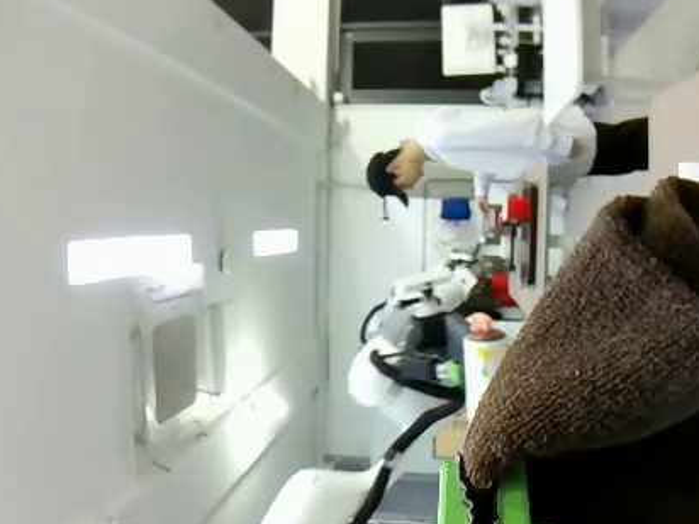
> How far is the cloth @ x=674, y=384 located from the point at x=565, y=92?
1.75 meters
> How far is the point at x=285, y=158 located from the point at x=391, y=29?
2.15 meters
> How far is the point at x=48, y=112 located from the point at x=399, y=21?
4.72 meters
